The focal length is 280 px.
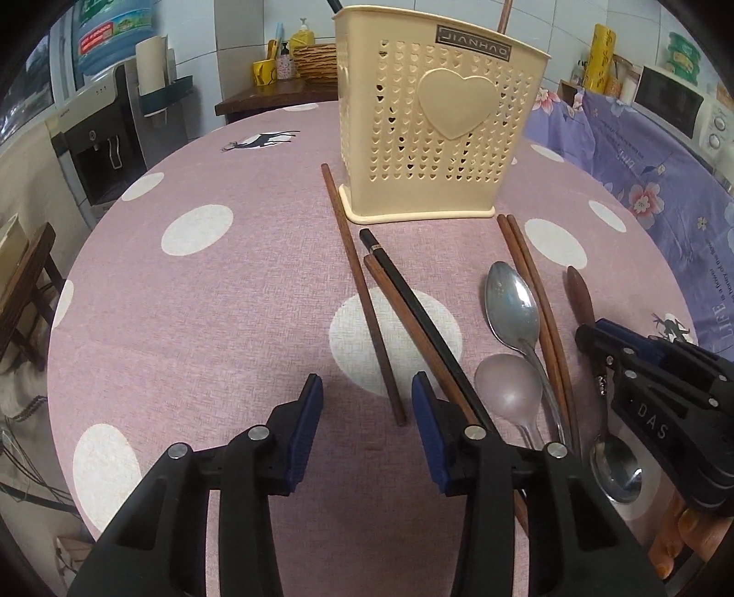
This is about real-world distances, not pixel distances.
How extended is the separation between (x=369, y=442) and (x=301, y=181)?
0.230 m

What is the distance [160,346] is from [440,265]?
18.7cm

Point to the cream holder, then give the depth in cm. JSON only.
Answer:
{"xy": [431, 129], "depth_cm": 15.1}

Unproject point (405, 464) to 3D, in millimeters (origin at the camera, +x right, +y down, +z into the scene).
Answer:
(17, 69, 110)

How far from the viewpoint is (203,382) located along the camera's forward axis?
12.6 cm

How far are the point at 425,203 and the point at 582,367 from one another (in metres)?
0.164

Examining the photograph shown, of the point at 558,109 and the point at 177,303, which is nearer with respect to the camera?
the point at 177,303

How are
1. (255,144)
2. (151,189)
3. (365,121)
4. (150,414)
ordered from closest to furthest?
(150,414)
(365,121)
(151,189)
(255,144)

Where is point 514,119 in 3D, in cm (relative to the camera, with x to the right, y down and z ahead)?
(10.4, -13.4, 14.6)

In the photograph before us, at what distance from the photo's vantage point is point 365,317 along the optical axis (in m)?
0.155

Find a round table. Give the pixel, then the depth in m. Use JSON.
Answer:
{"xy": [184, 299], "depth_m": 0.157}

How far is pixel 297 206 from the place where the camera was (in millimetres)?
218

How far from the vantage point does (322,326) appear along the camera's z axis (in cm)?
15.1

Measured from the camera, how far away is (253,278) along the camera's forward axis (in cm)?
16.9

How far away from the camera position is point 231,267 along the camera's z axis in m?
0.174

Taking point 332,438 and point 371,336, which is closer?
point 332,438

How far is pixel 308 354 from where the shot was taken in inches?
5.52

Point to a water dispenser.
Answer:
[97,152]

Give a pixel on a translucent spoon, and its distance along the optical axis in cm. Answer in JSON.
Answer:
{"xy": [507, 386], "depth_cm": 13.1}

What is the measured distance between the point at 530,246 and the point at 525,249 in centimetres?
1.8

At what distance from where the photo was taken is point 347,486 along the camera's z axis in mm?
103

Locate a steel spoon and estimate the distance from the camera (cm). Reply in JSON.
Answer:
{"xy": [512, 306], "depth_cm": 14.5}

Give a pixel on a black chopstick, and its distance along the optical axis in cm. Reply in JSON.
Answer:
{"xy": [422, 317], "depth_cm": 15.1}
